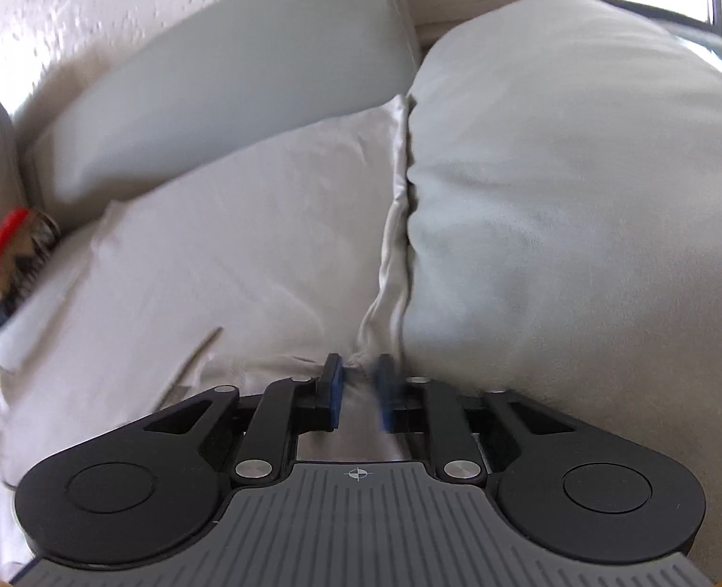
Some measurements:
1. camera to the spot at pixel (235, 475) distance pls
From where the picture was taken, the spot at pixel (235, 475) is about 5.6 cm away.
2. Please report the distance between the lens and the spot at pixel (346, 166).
In camera coordinates, the spot at pixel (346, 166) has a depth of 26.8 cm.
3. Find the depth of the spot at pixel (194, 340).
The spot at pixel (194, 340) is at a depth of 17.3 cm.
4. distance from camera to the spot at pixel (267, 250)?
In camera coordinates, the spot at pixel (267, 250) has a depth of 21.5 cm.
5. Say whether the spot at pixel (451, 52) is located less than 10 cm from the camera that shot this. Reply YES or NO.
NO
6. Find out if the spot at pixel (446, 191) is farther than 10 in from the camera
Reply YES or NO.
NO
